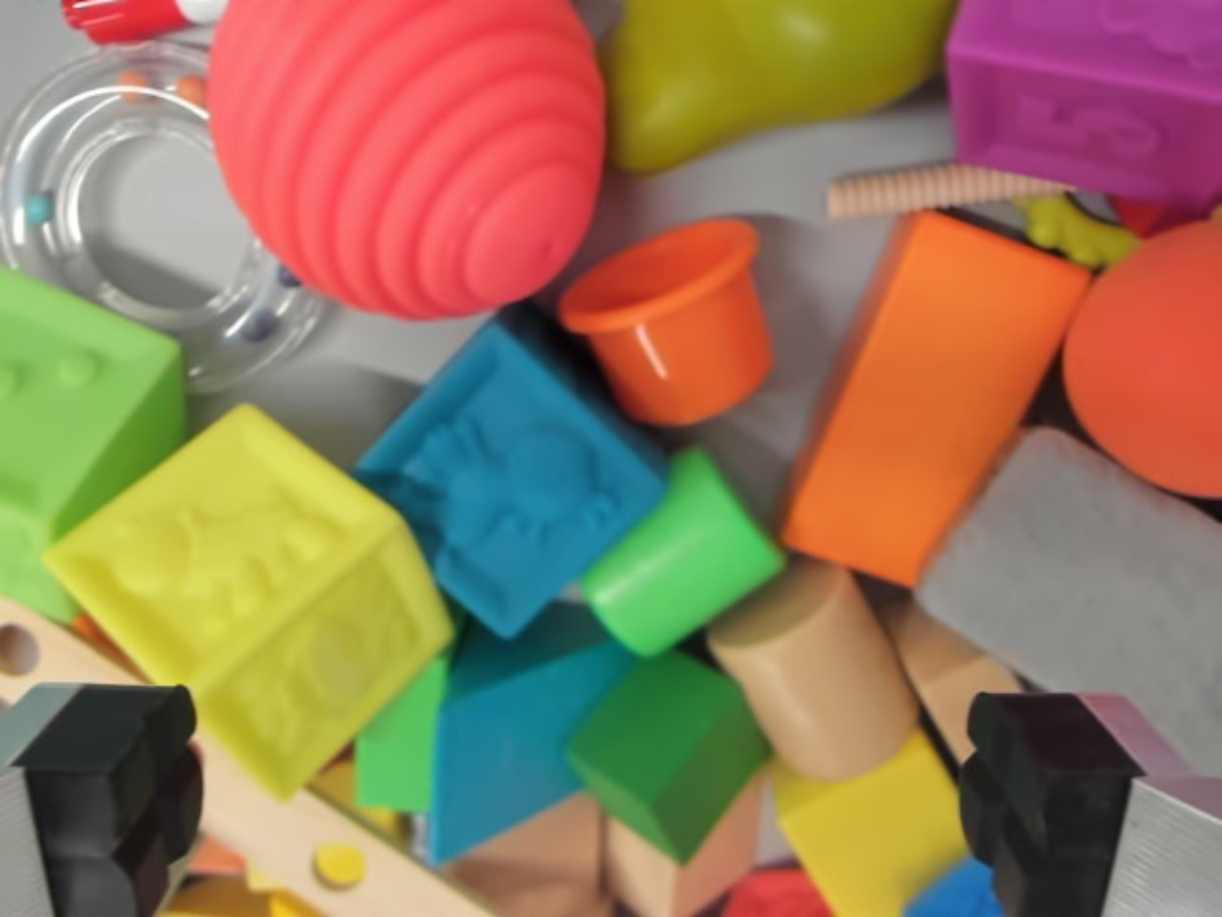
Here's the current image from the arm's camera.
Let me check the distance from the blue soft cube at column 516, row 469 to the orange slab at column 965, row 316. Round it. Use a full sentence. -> A string stretched from the blue soft cube at column 516, row 469 to the orange slab at column 965, row 316 would measure 12 centimetres.
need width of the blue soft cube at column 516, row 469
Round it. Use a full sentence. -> The width of the blue soft cube at column 516, row 469 is 6 centimetres.
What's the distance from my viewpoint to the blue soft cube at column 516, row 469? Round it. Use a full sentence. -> In this image, the depth of the blue soft cube at column 516, row 469 is roughly 22 centimetres.
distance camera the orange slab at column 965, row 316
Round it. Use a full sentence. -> The orange slab at column 965, row 316 appears at a camera distance of 24 centimetres.
